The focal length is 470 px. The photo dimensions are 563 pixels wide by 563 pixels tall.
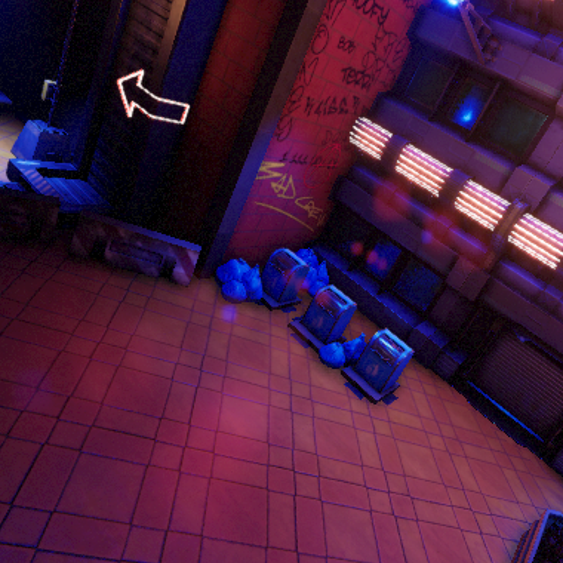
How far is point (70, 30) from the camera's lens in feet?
39.2

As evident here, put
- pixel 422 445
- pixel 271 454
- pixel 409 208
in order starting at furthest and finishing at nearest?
pixel 409 208, pixel 422 445, pixel 271 454

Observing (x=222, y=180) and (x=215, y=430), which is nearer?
(x=215, y=430)

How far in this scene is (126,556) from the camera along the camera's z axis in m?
5.86

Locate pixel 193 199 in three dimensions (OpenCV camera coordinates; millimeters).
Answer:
(-2025, -1984, 11686)

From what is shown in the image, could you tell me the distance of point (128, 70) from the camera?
11.5 metres

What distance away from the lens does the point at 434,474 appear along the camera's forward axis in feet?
29.1

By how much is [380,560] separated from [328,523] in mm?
906

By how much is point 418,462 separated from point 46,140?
38.6 feet

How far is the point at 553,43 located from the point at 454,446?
357 inches

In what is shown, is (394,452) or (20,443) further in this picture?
(394,452)

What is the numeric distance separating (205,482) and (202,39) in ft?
28.9

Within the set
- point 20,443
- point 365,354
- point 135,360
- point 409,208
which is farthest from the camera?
point 409,208

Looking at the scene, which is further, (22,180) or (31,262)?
(22,180)

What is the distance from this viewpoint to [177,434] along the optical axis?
7560mm

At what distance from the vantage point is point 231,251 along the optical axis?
39.6 ft

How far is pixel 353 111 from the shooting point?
11.9 meters

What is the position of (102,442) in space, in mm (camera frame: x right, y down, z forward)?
(-2408, 2217, 7017)

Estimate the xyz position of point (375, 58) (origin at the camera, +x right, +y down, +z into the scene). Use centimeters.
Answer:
(234, -546, 1124)

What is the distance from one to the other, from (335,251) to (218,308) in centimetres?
492

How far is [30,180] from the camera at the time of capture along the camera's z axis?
1156cm

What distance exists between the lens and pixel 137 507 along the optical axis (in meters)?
6.39

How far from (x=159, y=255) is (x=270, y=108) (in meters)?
3.96
